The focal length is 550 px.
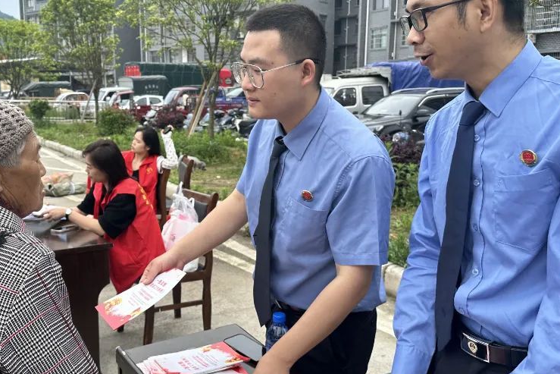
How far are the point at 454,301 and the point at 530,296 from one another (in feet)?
0.56

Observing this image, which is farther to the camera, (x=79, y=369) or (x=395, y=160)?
(x=395, y=160)

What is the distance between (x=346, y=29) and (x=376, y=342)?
34.5 meters

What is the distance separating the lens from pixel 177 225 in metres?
3.23

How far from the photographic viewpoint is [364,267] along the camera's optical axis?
1461 mm

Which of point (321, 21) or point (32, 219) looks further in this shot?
point (32, 219)

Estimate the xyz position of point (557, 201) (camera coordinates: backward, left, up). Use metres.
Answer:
(-1.12, -0.54, -0.03)

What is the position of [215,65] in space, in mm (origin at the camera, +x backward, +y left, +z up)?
(-11347, 1354, 2535)

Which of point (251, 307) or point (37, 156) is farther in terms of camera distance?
point (251, 307)

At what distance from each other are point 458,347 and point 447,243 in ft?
0.84

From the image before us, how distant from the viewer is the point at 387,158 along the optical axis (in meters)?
1.55

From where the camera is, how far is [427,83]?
16100 millimetres

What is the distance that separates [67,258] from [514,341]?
2414 mm

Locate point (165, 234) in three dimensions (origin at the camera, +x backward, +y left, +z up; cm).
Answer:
(-323, 69, -29)

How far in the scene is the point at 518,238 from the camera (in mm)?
1163

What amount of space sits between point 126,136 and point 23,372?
42.0ft

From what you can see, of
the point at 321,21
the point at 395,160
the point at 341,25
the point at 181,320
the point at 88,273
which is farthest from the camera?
the point at 341,25

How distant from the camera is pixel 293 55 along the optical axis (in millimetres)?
1562

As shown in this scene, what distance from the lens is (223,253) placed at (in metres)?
5.36

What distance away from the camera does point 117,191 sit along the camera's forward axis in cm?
328

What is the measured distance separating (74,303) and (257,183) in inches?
69.0

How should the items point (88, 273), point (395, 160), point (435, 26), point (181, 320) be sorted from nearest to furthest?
point (435, 26)
point (88, 273)
point (181, 320)
point (395, 160)

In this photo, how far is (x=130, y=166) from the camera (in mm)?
4433
